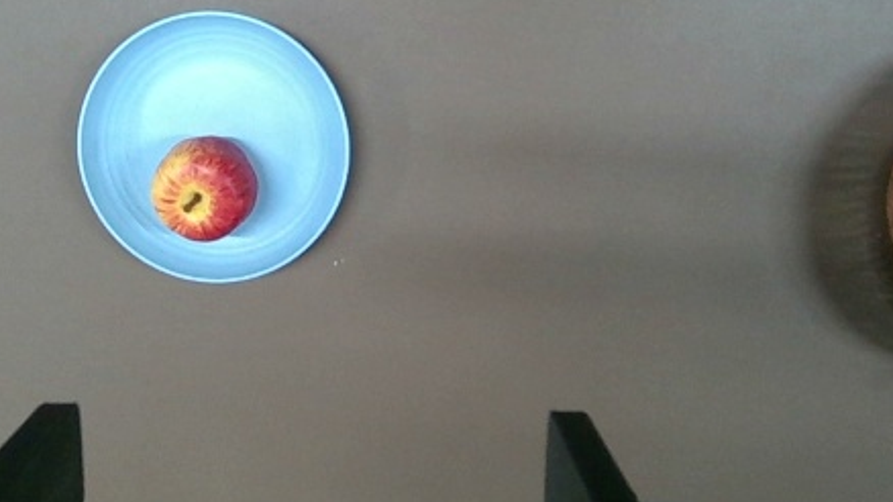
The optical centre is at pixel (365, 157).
Locate the apple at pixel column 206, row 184 in 3D relative to the camera. Output x, y, z in inches, where the axes are x right, y up, z backward.
(-4.2, -0.7, -21.1)
